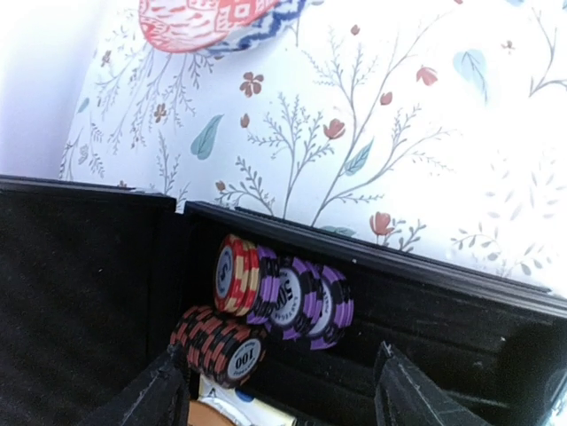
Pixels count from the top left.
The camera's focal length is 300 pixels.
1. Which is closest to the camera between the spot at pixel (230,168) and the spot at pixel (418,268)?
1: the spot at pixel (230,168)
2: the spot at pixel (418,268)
2: the spot at pixel (418,268)
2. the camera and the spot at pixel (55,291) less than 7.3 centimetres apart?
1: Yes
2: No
2: No
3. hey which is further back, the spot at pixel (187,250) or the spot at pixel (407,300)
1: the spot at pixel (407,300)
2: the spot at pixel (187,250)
2: the spot at pixel (187,250)
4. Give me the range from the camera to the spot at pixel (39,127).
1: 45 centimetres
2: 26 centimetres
2: 26 centimetres
